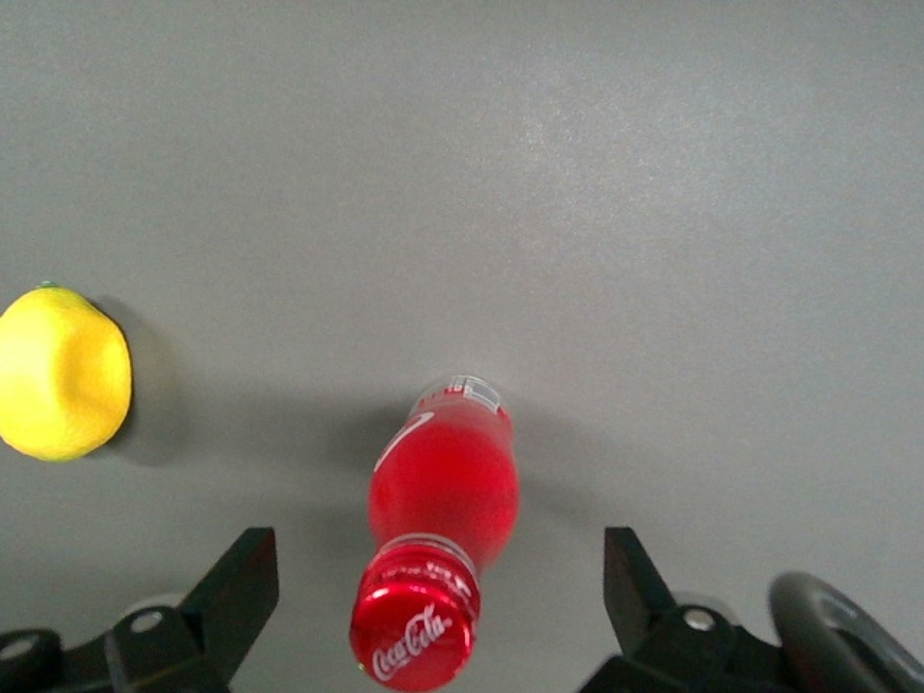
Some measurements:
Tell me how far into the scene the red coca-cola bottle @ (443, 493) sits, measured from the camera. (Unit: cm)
I'd estimate 15.5 centimetres.
